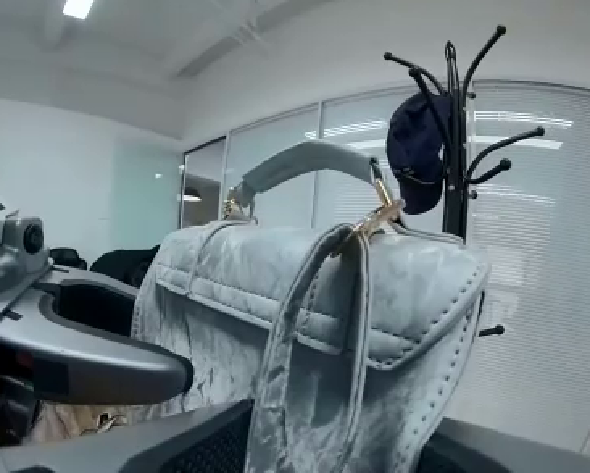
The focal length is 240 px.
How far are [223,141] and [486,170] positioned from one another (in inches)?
98.57

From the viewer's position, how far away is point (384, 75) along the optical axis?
1.618 m

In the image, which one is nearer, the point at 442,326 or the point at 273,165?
the point at 442,326

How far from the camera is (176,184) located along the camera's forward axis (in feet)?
10.418

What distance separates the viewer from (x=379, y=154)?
162.0 centimetres

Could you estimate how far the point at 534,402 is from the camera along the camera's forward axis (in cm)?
81.5

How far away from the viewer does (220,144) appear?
2.774 meters

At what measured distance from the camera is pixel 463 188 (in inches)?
17.66

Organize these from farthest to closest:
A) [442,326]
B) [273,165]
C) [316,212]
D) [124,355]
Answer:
[316,212], [273,165], [124,355], [442,326]

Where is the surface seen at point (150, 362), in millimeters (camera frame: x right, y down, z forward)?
(-66, 53, 92)

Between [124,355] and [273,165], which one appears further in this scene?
[273,165]

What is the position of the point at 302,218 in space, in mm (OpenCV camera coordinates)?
(54, -137, 1894)

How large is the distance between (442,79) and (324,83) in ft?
2.955

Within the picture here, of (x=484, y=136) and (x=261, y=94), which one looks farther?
(x=261, y=94)

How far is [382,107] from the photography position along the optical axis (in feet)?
5.355

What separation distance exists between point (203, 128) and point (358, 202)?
7.386 ft

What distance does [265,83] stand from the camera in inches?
91.49

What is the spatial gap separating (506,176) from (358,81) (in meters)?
1.232

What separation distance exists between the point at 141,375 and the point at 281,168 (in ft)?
0.410

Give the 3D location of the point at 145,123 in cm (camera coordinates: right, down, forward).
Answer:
(-185.2, -147.0, 284.1)

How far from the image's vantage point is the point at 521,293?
101.2 centimetres

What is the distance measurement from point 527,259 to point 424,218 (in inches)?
25.70

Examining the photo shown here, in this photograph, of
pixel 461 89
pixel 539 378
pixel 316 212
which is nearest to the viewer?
pixel 461 89
